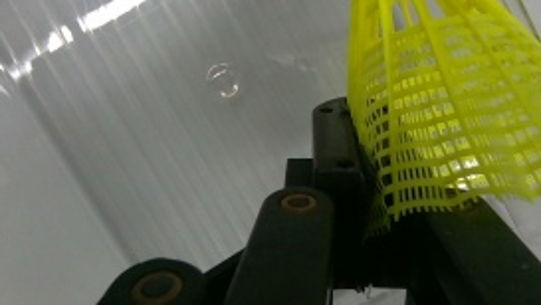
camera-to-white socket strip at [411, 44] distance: no white socket strip in this image
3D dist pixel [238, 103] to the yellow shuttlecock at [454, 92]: 111 millimeters
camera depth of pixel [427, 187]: 74 millimeters
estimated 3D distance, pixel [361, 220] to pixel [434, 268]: 17 millimeters
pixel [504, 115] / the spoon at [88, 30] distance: spoon not found
